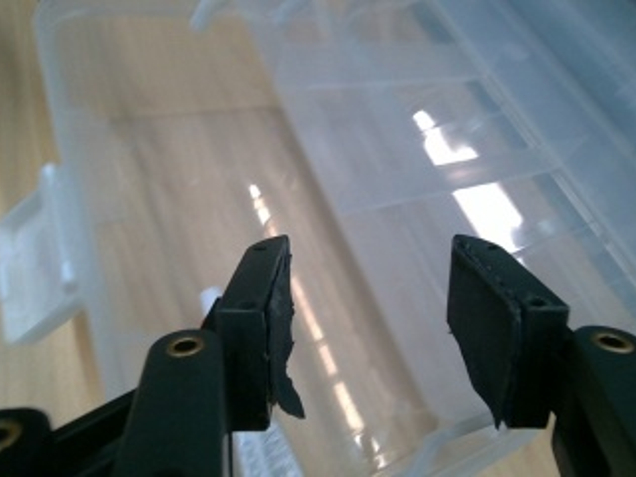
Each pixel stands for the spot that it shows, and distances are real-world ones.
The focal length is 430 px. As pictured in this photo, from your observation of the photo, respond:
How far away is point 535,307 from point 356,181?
30.3cm

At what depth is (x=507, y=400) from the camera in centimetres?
7.4

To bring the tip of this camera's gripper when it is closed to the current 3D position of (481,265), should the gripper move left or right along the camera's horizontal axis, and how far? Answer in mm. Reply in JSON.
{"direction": "right", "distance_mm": 19}

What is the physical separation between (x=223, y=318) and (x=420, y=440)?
24.6 centimetres

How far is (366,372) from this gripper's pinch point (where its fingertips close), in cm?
19.6

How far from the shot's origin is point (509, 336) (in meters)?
0.072

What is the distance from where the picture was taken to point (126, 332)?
0.266m

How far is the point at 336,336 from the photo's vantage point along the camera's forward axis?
296mm

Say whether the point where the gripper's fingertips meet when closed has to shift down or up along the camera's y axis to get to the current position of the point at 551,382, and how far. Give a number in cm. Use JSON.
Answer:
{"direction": "down", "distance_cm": 1.8}

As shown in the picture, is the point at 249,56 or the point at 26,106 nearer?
the point at 26,106

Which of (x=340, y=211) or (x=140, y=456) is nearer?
(x=140, y=456)

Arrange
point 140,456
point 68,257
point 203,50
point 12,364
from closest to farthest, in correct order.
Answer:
point 140,456
point 68,257
point 12,364
point 203,50

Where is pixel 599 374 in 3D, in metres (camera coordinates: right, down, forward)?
(0.039, 0.019, 0.059)

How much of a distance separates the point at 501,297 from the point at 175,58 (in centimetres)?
40.1

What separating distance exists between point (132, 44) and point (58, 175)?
24.7 cm

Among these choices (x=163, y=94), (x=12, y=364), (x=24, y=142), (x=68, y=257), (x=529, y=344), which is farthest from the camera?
(x=163, y=94)

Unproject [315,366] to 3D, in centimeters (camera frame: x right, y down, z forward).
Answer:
(-0.2, 8.4, 28.2)

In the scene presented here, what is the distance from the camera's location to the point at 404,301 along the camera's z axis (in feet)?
1.060

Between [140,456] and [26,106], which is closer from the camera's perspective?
[140,456]

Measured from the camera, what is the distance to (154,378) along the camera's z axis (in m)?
0.062

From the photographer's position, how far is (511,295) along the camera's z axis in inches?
2.89

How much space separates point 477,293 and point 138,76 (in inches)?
14.81

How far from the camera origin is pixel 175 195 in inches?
12.73

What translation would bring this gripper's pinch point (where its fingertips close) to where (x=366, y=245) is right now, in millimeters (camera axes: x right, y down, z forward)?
(25, -1, 229)

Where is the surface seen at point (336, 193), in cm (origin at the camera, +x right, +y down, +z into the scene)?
(1.6, -3.7, 36.0)

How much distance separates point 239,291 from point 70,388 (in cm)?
21.8

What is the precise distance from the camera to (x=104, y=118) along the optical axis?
344mm
